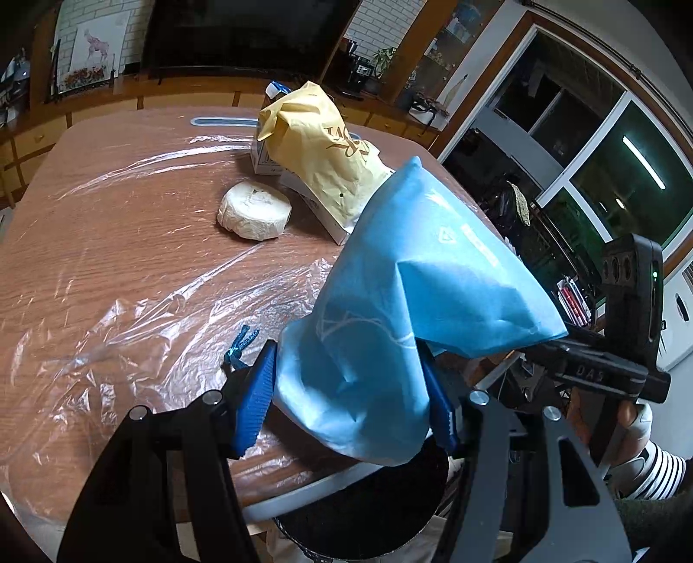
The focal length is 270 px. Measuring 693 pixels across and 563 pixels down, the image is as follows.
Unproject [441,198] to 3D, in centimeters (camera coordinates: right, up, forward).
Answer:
(3.3, 2.9, 8.4)

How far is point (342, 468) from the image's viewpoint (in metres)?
0.121

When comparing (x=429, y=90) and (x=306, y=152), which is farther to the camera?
(x=429, y=90)

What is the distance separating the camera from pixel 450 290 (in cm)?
7.9

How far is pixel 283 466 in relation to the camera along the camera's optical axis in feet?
0.363

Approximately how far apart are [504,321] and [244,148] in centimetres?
28.5

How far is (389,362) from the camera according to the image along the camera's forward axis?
0.271 ft

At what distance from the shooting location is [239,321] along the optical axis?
14.9 cm

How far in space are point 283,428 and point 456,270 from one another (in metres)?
0.115

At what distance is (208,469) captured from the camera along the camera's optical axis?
0.143 ft

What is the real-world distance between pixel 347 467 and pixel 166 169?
0.275 metres

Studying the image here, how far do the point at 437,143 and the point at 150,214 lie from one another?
9.061 ft

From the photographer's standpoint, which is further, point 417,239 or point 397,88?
point 397,88

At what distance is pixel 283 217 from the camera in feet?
0.600

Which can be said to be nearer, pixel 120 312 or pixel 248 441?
pixel 248 441

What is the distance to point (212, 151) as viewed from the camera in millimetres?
226

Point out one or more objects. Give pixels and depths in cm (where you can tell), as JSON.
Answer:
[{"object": "white round puck", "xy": [256, 209], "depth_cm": 17.1}, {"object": "blue tassel", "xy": [240, 342], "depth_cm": 14.2}, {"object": "round wooden table", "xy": [108, 217]}, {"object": "crumpled light-blue bag", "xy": [411, 295], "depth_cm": 8.2}]

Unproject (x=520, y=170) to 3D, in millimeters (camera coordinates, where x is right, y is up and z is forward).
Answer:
(2264, 1440, 2636)
